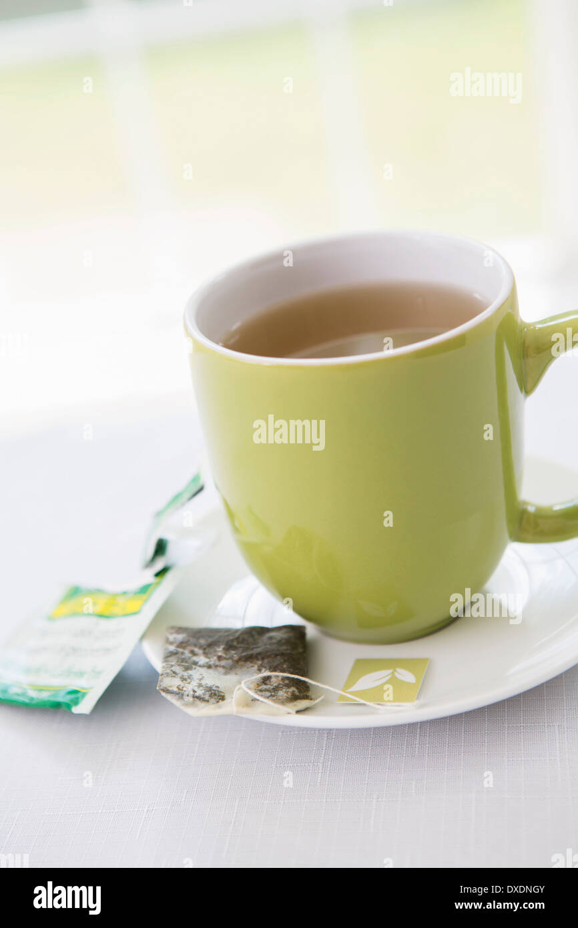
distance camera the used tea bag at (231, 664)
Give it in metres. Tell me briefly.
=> Approximately 0.370 metres.
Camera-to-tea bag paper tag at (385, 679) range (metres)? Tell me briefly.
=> Looks like 0.363 metres.
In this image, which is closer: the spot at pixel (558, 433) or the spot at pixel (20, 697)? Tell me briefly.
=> Closer: the spot at pixel (20, 697)
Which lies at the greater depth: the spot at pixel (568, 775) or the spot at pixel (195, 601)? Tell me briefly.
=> Probably the spot at pixel (195, 601).
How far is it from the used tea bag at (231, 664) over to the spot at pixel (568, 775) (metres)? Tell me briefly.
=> Looks like 0.097 metres.
